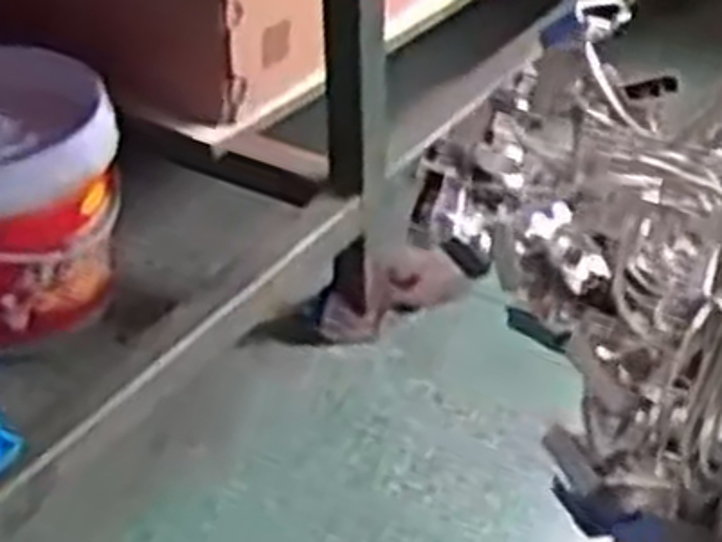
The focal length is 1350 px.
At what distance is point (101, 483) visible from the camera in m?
1.061

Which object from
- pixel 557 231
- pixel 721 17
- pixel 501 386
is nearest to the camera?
pixel 557 231

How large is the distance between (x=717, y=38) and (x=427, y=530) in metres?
0.854

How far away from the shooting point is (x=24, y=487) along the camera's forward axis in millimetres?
953

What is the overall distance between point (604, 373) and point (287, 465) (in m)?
0.686

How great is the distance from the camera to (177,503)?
1.133m

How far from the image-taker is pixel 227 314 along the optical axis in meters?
1.110

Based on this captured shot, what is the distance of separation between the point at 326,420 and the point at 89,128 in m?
0.335

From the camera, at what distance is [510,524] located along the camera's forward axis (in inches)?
43.02

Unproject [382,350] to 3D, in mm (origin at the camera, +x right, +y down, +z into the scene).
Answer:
(21, 76, 1292)

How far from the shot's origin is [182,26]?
143.9 cm

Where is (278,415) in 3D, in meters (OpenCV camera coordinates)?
(-0.074, 0.129, 1.213)

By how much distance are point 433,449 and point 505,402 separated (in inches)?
3.28

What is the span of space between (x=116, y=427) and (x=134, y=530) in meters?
0.111

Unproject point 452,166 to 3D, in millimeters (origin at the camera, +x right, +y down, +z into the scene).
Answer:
(41, -47, 602)

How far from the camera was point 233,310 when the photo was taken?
111.5cm

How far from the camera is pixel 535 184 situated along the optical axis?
616mm

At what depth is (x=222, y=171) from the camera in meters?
1.496

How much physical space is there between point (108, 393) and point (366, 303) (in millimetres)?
327

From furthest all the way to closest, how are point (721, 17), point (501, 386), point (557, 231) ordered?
point (721, 17) > point (501, 386) > point (557, 231)

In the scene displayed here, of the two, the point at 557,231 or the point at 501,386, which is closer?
the point at 557,231

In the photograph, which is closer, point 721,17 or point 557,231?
point 557,231
